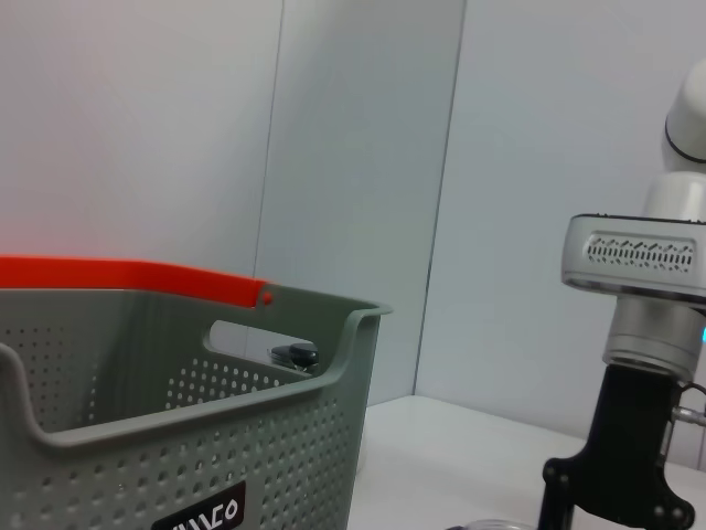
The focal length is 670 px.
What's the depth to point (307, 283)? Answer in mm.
773 mm
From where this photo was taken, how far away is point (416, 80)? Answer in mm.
913 mm
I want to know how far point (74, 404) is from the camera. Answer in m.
0.518 m
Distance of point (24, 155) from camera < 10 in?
No
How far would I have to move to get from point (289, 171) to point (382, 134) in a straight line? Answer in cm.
18.7 cm
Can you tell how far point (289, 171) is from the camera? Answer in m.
0.723 m
